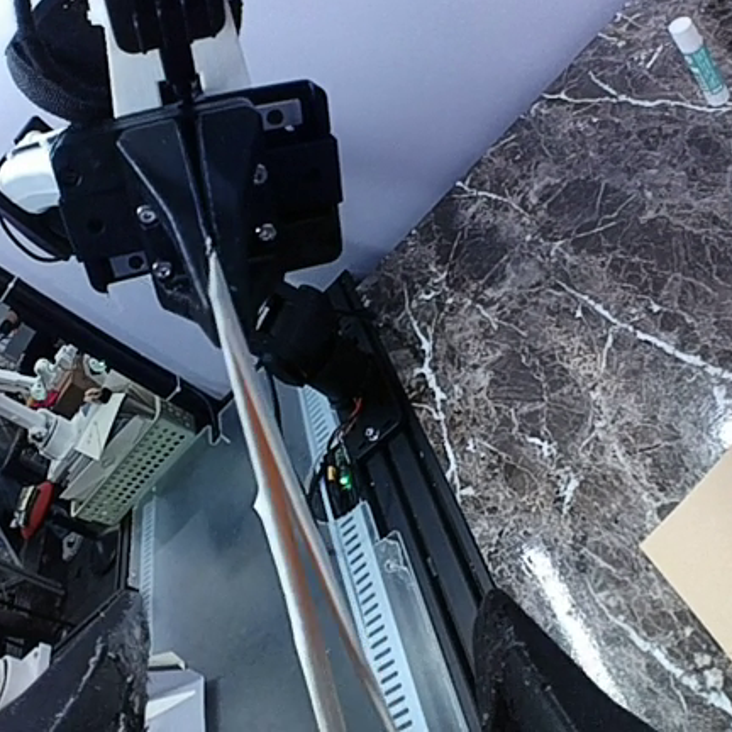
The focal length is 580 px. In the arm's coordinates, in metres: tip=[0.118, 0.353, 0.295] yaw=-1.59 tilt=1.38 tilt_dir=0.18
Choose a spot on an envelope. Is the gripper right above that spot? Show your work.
Envelope: pixel (729, 546)
Going straight down, the gripper lands at: (689, 699)
Offset right in the picture ≈ 0.051 m
Offset up in the picture ≈ 0.075 m
Picture right, in the arm's axes = (cos(yaw), sin(yaw)) = (cos(-1.59), sin(-1.59)) = (-0.019, -1.000)
Picture up, in the arm's axes = (-sin(yaw), cos(yaw)) = (1.000, -0.019)
Move = offset right × picture right + offset up × picture up = 0.051 × (-0.019, -1.000) + 0.075 × (1.000, -0.019) = (0.074, -0.052) m
Goal = tip + move = (0.118, 0.353) + (0.074, -0.052) = (0.192, 0.301) m
Distance to move = √(0.074² + (-0.052)²) = 0.090 m
Lined up (within 0.02 m)? 0.090 ≥ 0.02, so no
